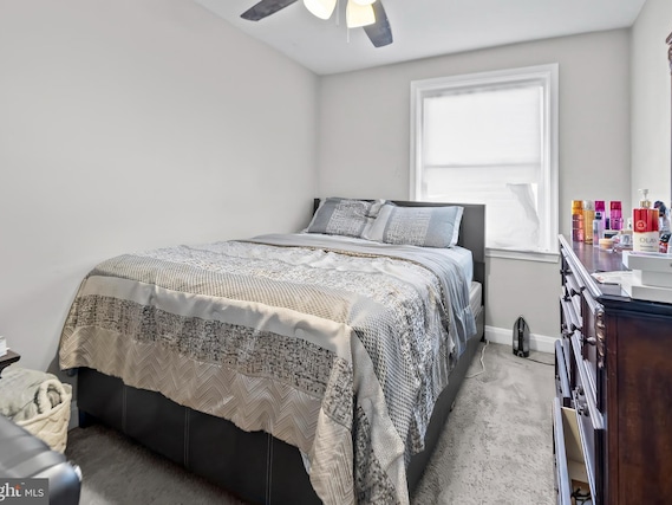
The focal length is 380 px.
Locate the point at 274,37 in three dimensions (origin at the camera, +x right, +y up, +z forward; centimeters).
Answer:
(-50, 178, 312)

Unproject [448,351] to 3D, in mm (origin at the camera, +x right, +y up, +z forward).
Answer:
(557, -492, 1845)

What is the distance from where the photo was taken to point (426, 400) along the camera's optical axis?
57.2 inches

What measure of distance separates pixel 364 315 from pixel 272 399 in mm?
426

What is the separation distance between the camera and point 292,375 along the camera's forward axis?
124cm

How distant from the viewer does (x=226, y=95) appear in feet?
9.64

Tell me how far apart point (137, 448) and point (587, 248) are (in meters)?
2.27

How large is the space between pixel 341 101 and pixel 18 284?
310cm

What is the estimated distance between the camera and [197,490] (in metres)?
1.56

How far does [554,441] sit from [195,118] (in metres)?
2.84

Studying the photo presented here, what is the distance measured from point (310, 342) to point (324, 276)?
477mm

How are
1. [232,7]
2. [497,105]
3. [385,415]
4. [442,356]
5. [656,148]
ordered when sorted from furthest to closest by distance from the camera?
[497,105]
[232,7]
[656,148]
[442,356]
[385,415]

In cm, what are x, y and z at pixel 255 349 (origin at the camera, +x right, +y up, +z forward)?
(-28, -34, 133)

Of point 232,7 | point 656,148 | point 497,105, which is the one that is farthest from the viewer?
point 497,105

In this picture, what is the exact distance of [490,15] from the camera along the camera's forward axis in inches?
104

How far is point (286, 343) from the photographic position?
1.27 m

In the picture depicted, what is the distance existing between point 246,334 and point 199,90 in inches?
82.4

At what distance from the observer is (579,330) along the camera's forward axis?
1207 mm

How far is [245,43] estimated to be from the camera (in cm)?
307

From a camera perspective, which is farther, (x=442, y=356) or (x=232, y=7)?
(x=232, y=7)

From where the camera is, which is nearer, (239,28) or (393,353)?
(393,353)

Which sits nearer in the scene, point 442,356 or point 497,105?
point 442,356

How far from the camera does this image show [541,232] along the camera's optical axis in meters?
3.04
